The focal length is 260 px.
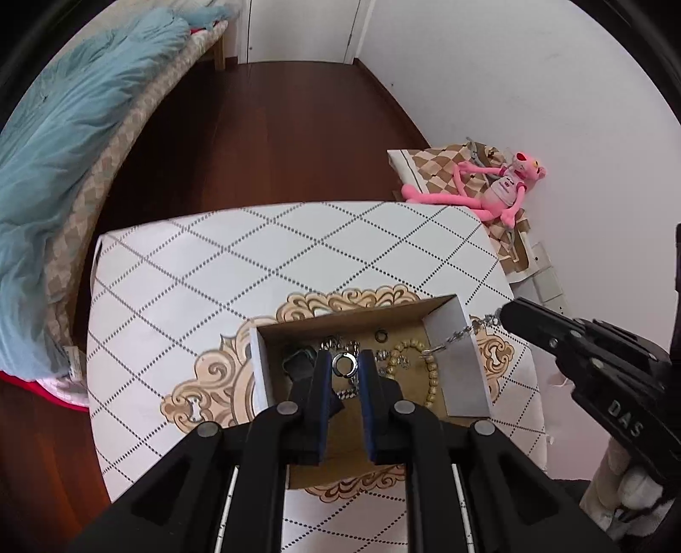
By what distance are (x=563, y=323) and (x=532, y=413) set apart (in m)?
0.268

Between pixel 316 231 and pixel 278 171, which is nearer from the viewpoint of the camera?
pixel 316 231

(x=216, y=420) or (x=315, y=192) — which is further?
(x=315, y=192)

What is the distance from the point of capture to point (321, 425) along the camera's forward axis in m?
0.077

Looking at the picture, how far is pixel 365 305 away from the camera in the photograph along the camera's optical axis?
0.911 feet

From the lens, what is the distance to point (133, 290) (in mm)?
227

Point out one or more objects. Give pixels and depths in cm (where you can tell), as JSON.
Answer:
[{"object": "small dark ring", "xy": [380, 335]}, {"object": "silver ring", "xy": [344, 364]}, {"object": "beaded bracelet", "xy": [432, 374]}, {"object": "open cardboard box", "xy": [461, 365], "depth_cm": 22.2}, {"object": "white diamond-patterned table", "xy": [264, 264], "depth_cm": 27.4}, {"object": "silver chain", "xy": [463, 334]}]

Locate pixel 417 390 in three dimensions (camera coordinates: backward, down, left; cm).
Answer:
(-24.9, 10.5, -7.7)

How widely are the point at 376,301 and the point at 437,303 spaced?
72 millimetres

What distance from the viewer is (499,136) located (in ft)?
2.203

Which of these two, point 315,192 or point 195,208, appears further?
point 315,192

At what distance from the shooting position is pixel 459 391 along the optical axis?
22.6 centimetres

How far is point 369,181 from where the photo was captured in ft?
3.273

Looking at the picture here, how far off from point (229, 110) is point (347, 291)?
4.518 feet

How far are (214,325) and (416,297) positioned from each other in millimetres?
222

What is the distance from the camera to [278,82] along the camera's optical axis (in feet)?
4.153

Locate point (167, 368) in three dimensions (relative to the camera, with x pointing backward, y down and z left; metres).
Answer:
(-0.209, 0.079, 0.174)

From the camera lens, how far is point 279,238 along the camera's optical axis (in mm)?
289
